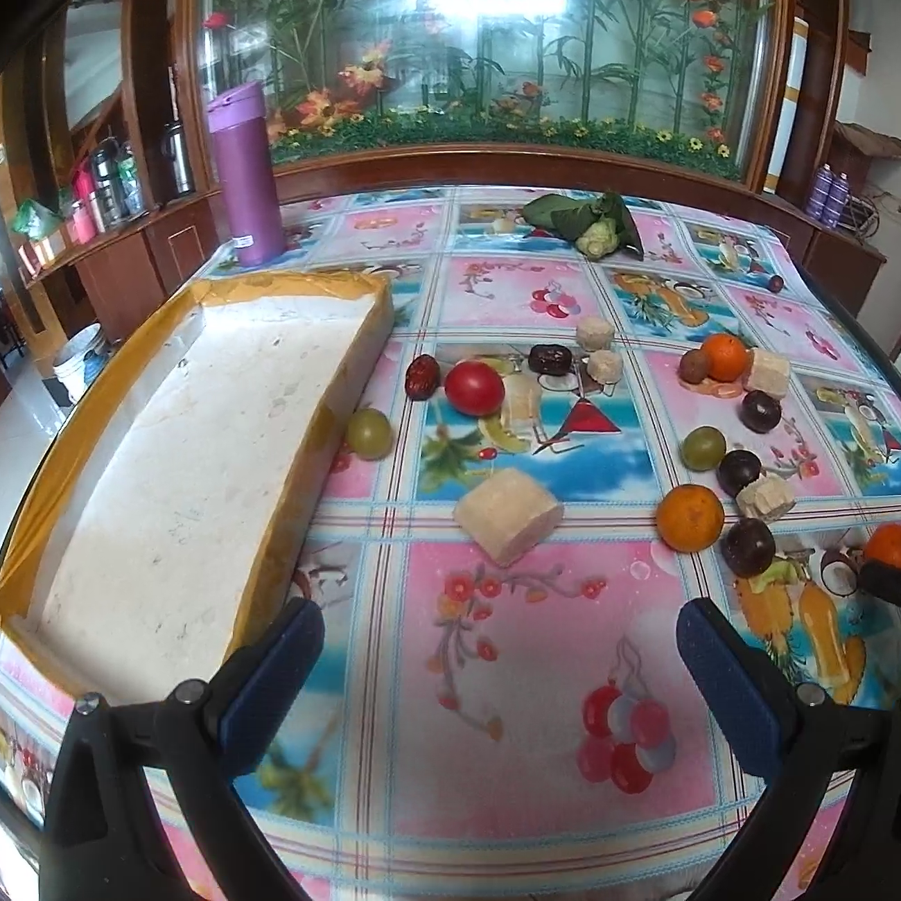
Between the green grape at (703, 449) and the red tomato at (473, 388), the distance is 13 cm.
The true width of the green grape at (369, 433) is 2 cm.
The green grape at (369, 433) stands 2 cm high.
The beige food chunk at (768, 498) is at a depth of 18 cm.
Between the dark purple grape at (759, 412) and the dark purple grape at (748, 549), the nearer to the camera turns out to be the dark purple grape at (748, 549).
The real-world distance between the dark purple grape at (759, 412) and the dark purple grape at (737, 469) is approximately 6 cm.
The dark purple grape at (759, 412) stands 2 cm high.
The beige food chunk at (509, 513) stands 3 cm high.
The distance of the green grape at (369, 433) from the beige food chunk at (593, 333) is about 16 cm.
